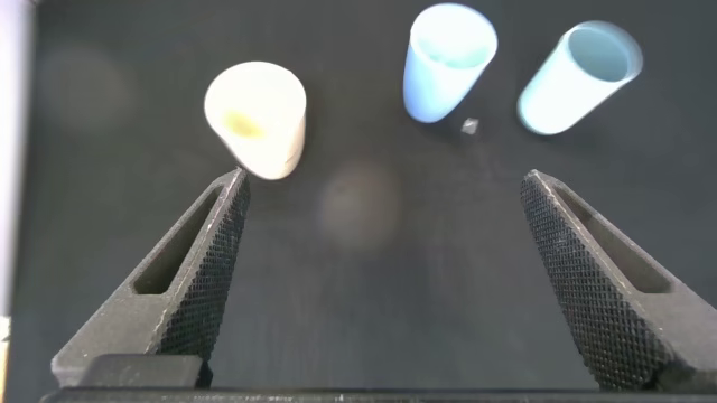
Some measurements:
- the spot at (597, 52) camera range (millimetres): 350
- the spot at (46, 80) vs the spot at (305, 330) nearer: spot at (305, 330)
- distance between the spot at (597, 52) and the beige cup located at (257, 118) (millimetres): 338
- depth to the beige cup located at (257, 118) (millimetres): 349
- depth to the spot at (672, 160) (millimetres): 415
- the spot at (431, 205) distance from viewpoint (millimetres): 379
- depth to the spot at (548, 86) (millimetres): 361
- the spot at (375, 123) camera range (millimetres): 407
